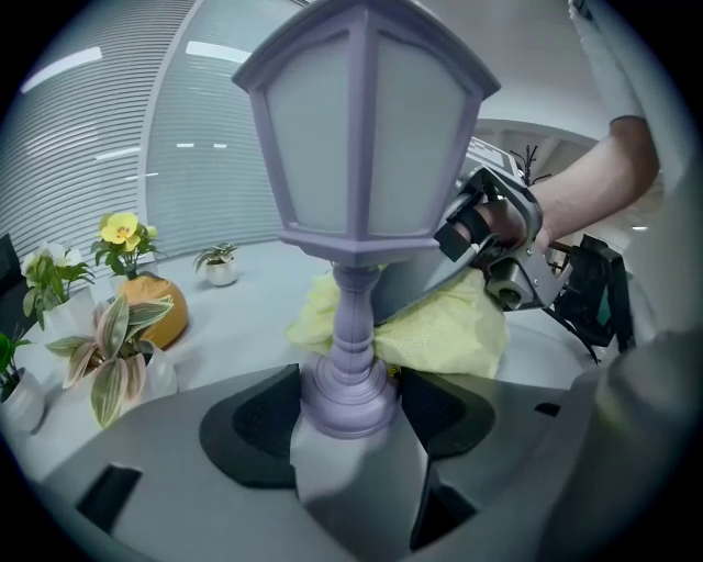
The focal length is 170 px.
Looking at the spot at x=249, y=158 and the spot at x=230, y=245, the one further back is the spot at x=249, y=158.
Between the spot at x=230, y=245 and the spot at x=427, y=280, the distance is 0.33 m.
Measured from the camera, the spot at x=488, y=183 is 0.08 m away.
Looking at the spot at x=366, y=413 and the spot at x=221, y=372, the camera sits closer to the spot at x=366, y=413.
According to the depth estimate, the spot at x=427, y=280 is 0.08 m from the camera.
